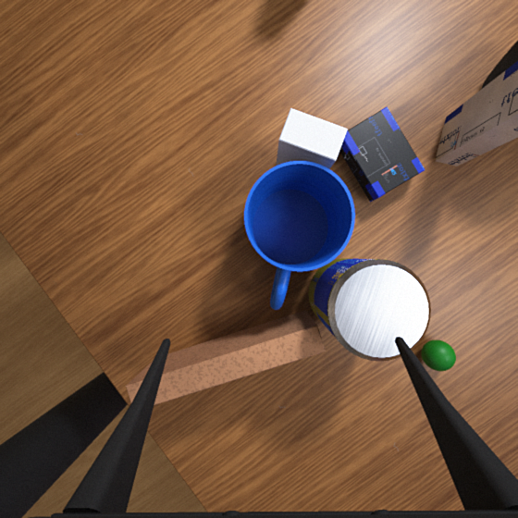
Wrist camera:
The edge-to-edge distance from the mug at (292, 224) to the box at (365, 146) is 4 cm.
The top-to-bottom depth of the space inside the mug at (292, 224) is 9 cm.
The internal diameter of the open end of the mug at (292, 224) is 8 cm.
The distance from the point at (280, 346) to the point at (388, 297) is 9 cm.
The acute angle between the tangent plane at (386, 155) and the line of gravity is 90 degrees.
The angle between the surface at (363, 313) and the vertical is 90 degrees.
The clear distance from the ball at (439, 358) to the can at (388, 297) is 6 cm.
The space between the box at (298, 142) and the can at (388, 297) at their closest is 8 cm.
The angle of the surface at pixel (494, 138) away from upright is 0 degrees.
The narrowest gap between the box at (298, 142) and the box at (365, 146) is 2 cm.
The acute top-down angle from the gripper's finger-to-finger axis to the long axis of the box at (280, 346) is 17 degrees.
